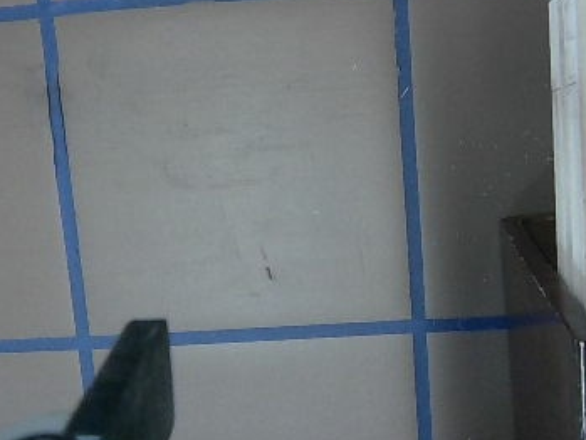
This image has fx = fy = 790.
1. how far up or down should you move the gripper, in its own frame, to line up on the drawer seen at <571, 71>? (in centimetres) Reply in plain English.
The TCP, moving up or down in the end effector's frame to center on the drawer seen at <571, 71>, needs to go 2.5 cm up.
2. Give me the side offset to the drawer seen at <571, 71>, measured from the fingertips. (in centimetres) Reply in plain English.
Something like 8.8 cm right.
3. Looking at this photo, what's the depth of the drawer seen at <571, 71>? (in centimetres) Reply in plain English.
The camera is 36.9 cm from the drawer seen at <571, 71>.
